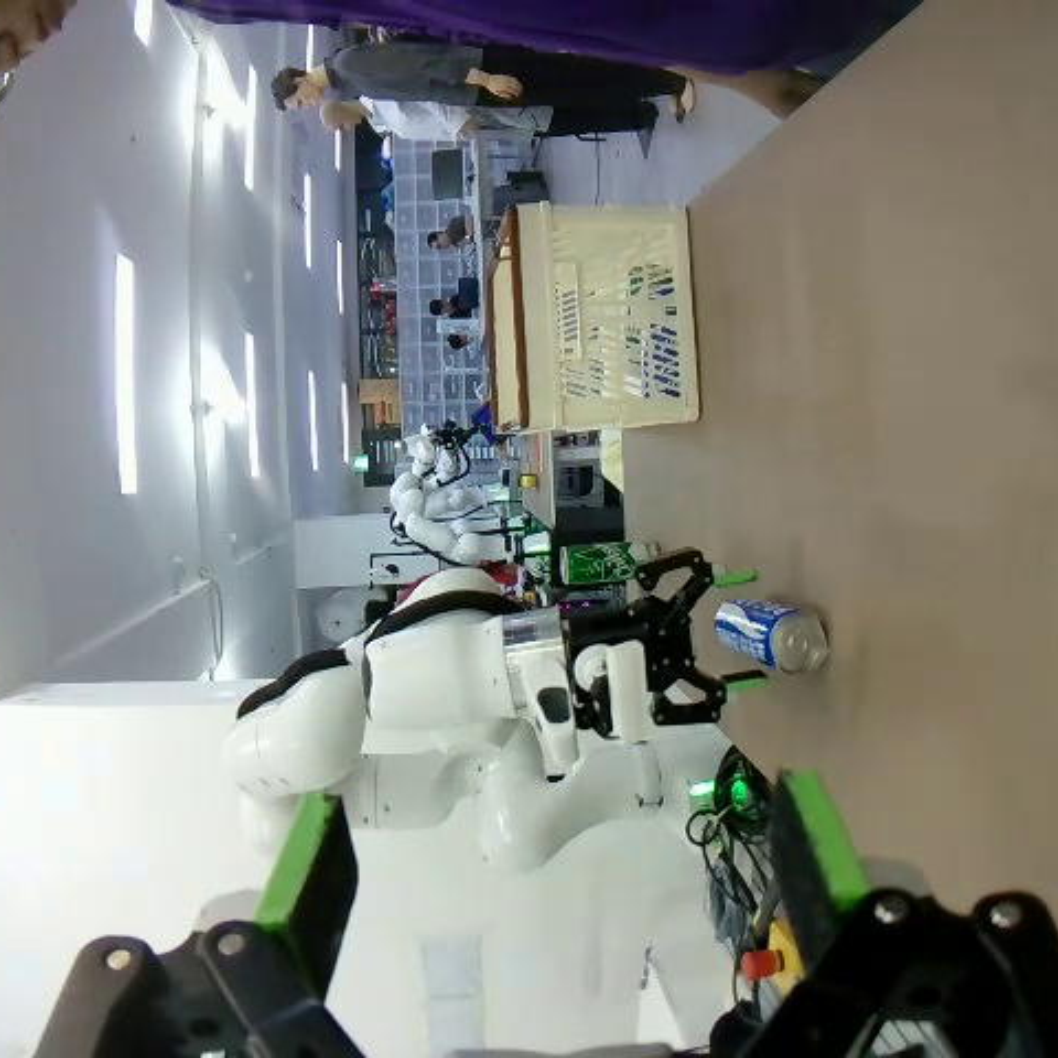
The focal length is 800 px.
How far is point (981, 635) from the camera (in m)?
0.389
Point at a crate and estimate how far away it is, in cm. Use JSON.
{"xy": [591, 320], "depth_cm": 80.3}
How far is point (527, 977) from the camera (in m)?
1.479
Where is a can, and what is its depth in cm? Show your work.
Pixel: (781, 633)
Edge pixels: (763, 662), (781, 605)
Size in pixels = sqrt((781 - 763)^2 + (662 - 605)^2) = 60 px
Real size: about 4.5 cm
Depth = focal length * real size / size in pixels = 800 * 4.5 / 60 = 60.0 cm
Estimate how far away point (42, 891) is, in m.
1.532
